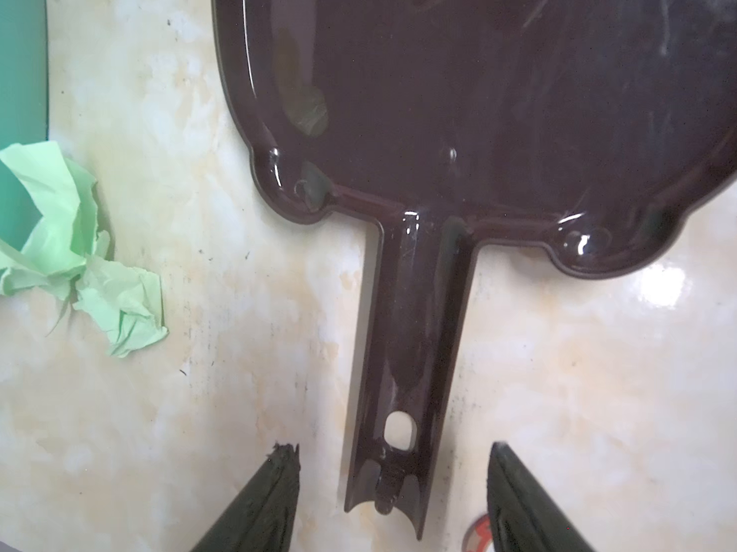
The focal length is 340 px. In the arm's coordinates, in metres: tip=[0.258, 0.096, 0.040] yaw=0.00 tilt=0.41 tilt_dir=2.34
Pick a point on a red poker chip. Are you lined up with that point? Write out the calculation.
Red poker chip: pixel (477, 544)
Where the gripper would land: (411, 404)
Error right in the image ≈ 0.027 m
Error up in the image ≈ -0.052 m
Image right, in the arm's axes = (cos(yaw), sin(yaw)) = (cos(0.00), sin(0.00)) = (1.000, 0.000)
Image up, in the arm's axes = (-sin(yaw), cos(yaw)) = (0.000, 1.000)
Move = error right × image right + error up × image up = 0.027 × (1.000, 0.000) + (-0.052) × (0.000, 1.000) = (0.027, -0.052) m
New position = tip + move = (0.258, 0.096) + (0.027, -0.052) = (0.285, 0.044) m
Length of the move = √(0.027² + (-0.052)²) = 0.059 m
Lined up (within 0.02 m)? 0.059 ≥ 0.02, so no
